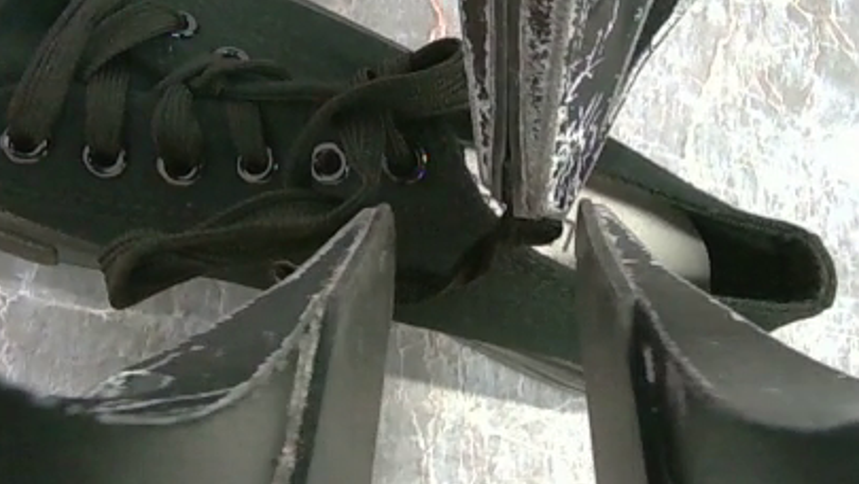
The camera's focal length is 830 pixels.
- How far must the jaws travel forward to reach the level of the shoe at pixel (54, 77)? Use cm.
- 4.0 cm.
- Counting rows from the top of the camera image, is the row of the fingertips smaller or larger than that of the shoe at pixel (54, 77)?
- Larger.
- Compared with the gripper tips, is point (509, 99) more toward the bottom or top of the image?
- Top.
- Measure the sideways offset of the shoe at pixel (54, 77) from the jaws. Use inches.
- Left: 3.7 in.
